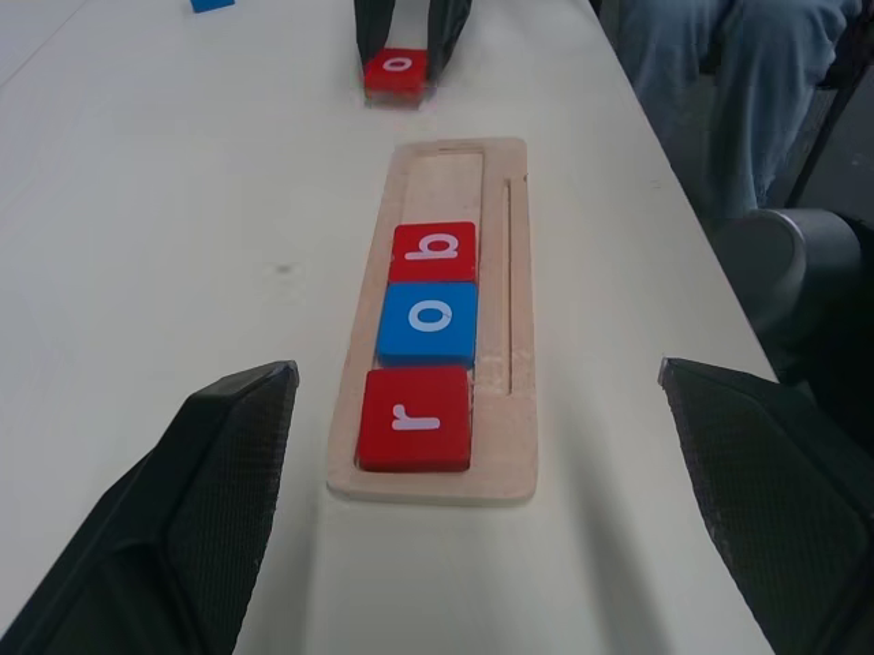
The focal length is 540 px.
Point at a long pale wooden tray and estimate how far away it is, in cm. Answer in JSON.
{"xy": [441, 180], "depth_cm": 22.1}
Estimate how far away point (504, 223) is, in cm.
20.1
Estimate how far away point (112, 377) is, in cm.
17.7
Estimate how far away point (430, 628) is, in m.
0.124
